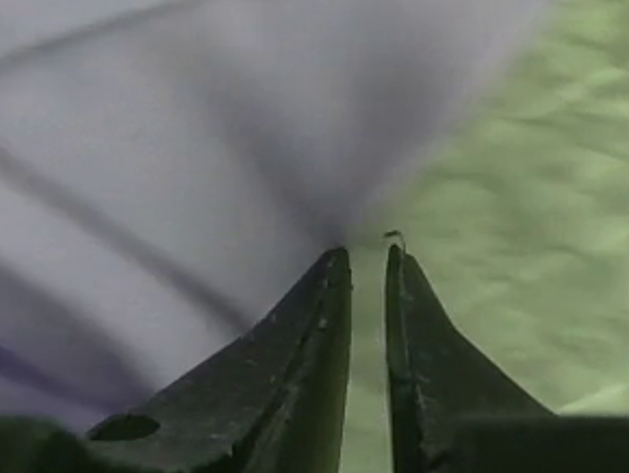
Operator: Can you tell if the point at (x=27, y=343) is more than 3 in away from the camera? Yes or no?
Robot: yes
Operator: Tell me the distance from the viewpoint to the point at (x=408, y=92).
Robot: approximately 5.6 in
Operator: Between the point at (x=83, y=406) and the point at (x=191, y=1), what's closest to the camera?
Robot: the point at (x=191, y=1)
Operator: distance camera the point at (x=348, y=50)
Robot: approximately 5.4 in
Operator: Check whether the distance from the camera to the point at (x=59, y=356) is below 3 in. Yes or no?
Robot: no
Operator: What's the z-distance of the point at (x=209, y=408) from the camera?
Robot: approximately 3.3 in
